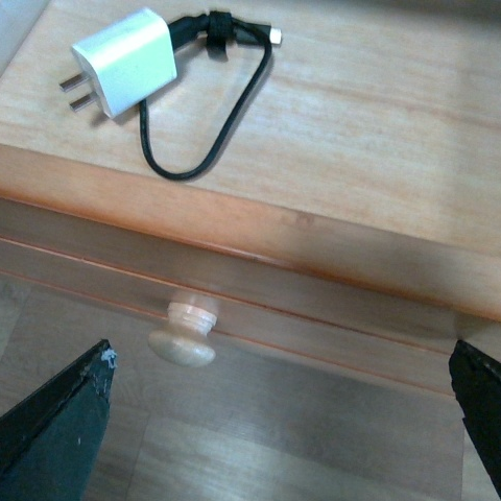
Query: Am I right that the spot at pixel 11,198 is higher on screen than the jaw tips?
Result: Yes
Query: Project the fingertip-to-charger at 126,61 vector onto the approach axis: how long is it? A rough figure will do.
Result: Around 15 centimetres
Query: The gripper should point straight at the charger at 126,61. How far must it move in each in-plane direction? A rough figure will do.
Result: 6 centimetres left, 5 centimetres up
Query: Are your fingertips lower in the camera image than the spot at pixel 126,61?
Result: Yes
